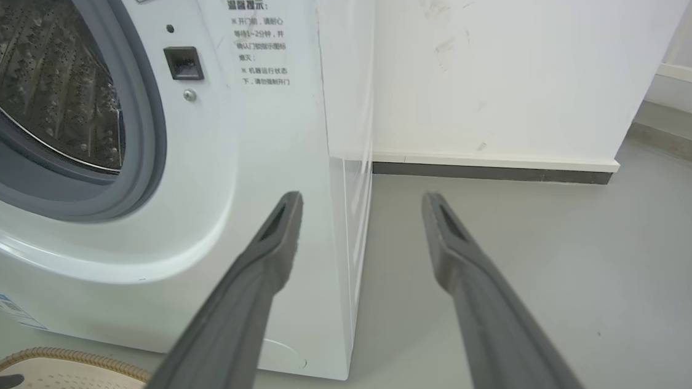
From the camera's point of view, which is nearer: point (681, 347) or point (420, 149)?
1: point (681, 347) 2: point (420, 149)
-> 1
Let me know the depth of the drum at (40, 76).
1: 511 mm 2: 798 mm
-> 1
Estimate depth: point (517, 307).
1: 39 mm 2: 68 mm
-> 2
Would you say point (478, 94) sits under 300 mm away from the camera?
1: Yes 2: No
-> 2
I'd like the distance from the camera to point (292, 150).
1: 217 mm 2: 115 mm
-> 1
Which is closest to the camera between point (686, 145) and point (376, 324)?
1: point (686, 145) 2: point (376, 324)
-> 2
